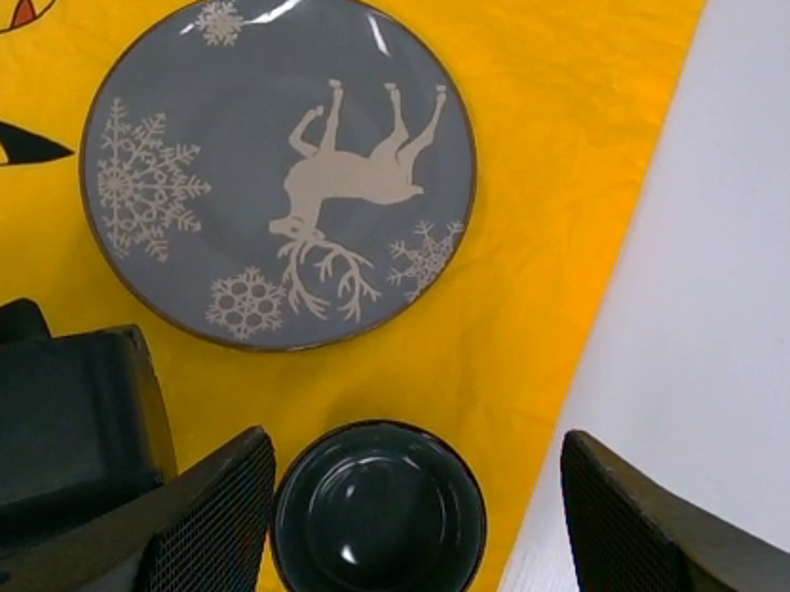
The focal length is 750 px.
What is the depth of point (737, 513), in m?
0.410
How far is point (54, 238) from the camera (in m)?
0.402
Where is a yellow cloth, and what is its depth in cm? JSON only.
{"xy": [557, 8], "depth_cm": 45.5}
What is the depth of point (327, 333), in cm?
39.2
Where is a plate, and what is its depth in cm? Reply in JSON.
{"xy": [278, 147], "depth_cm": 41.9}
